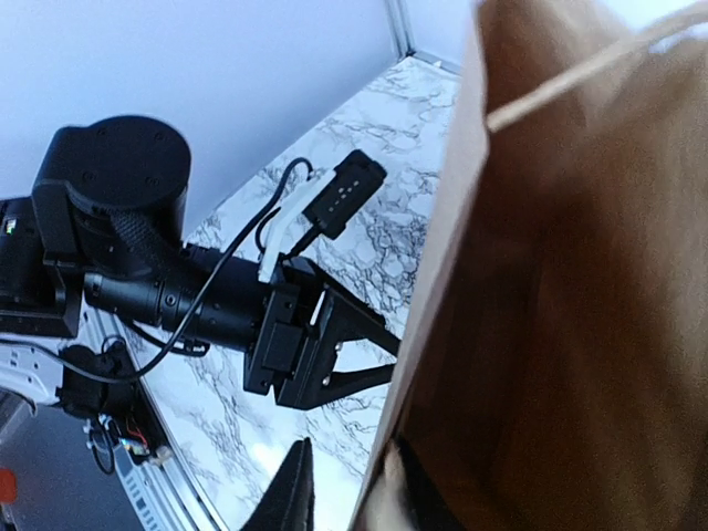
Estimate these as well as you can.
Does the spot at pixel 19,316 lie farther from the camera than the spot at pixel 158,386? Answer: no
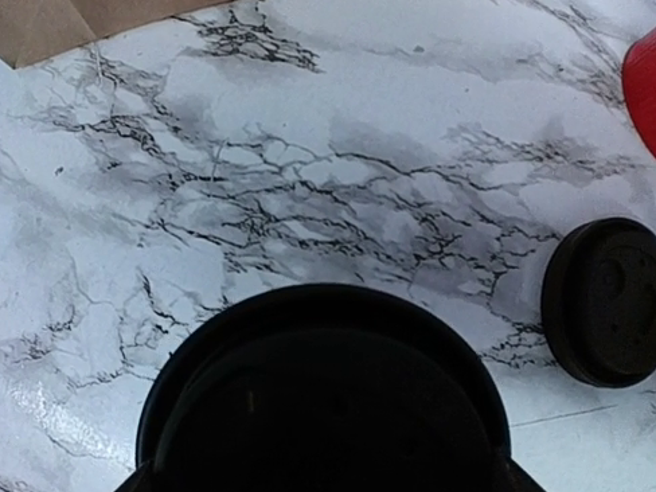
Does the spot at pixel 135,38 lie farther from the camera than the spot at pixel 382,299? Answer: yes
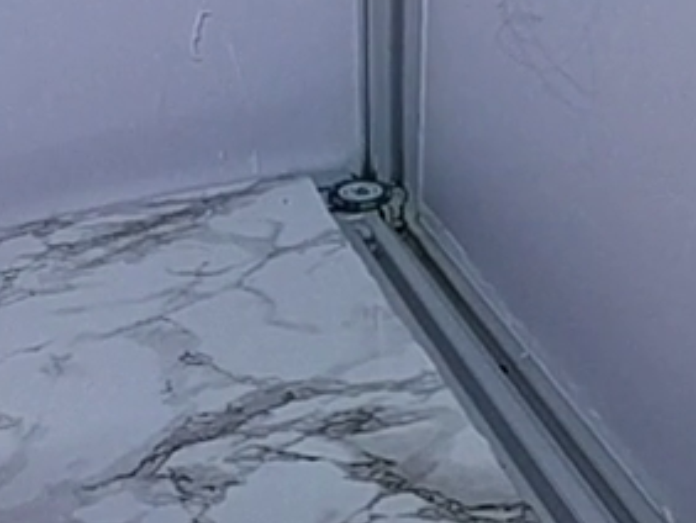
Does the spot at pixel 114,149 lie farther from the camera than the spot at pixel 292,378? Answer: yes
